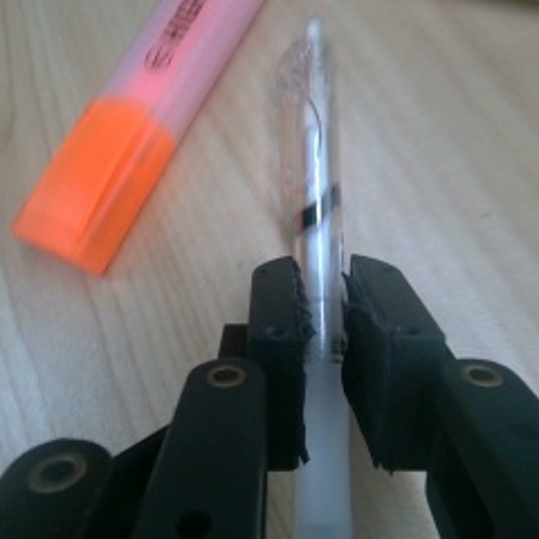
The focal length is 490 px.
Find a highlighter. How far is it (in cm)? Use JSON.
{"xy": [131, 144], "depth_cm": 11.6}
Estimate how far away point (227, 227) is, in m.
0.124
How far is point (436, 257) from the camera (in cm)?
11.8
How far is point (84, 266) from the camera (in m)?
0.113
